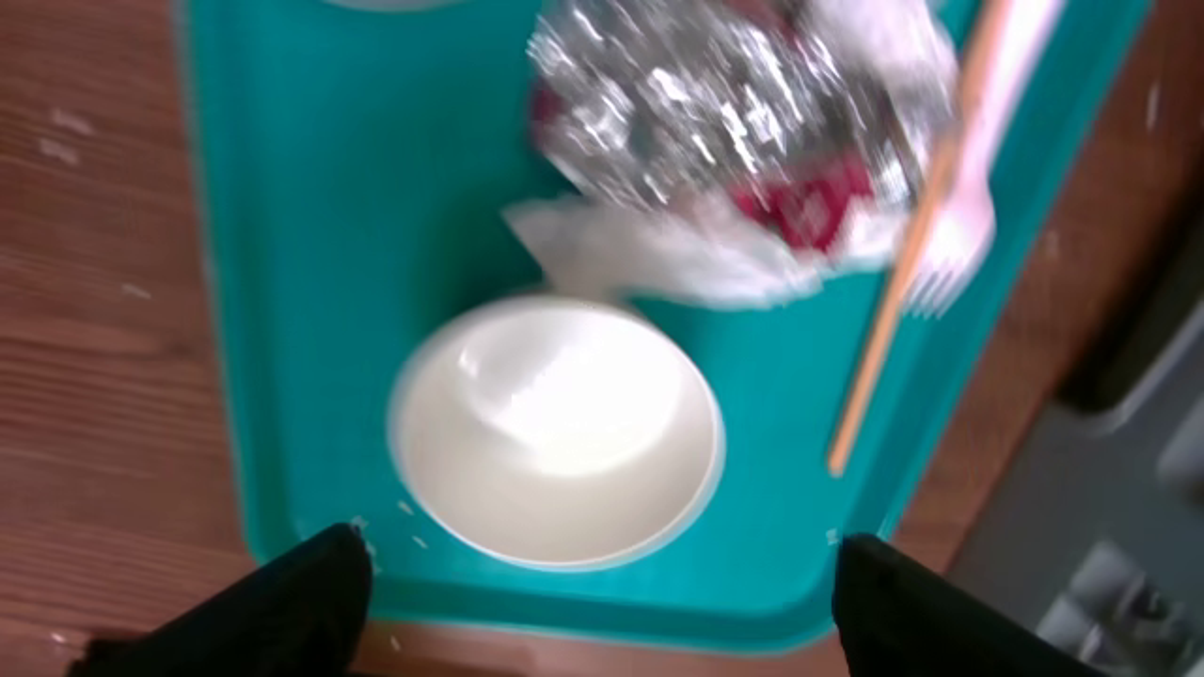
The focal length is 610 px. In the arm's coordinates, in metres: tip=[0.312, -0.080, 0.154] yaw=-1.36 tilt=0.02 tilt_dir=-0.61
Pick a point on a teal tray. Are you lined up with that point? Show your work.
Teal tray: at (369, 158)
Spot straight below the gripper: (597, 267)
Offset right in the picture ≈ -0.085 m
Offset up in the picture ≈ 0.034 m
Picture right, in the arm's axes = (cos(yaw), sin(yaw)) = (cos(-1.36), sin(-1.36)) = (0.209, -0.978)
Picture up, in the arm's axes = (-sin(yaw), cos(yaw)) = (0.978, 0.209)
Move = offset right * picture right + offset up * picture up = -0.085 * (0.209, -0.978) + 0.034 * (0.978, 0.209) = (0.015, 0.090) m
Goal = tip + move = (0.312, -0.080) + (0.015, 0.090) = (0.327, 0.010) m
Length of the move = sqrt(0.015^2 + 0.090^2) = 0.091 m
Lined up (within 0.02 m)? 0.091 >= 0.02, so no
